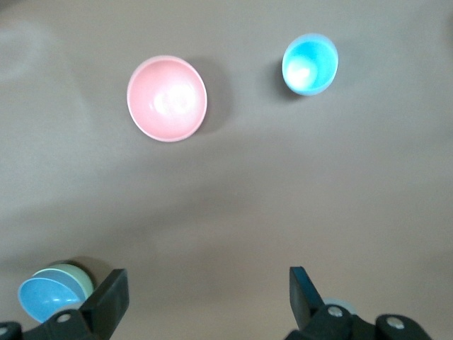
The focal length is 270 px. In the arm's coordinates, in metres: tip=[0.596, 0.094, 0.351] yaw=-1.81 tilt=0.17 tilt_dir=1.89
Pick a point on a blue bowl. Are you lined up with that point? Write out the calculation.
Blue bowl: at (310, 58)
Spot straight below the gripper: (248, 164)
Gap right in the image ≈ 0.102 m
Gap up in the image ≈ 0.179 m
Image right, in the arm's axes = (cos(yaw), sin(yaw)) = (cos(-1.81), sin(-1.81)) = (-0.237, -0.972)
Image up, in the arm's axes = (-sin(yaw), cos(yaw)) = (0.972, -0.237)
Move = gap right × image right + gap up × image up = 0.102 × (-0.237, -0.972) + 0.179 × (0.972, -0.237) = (0.150, -0.142) m
Target = tip + move = (0.596, 0.094) + (0.150, -0.142) = (0.746, -0.048) m
Distance to move = √(0.150² + (-0.142)²) = 0.207 m
Lined up (within 0.02 m)? 0.207 ≥ 0.02, so no
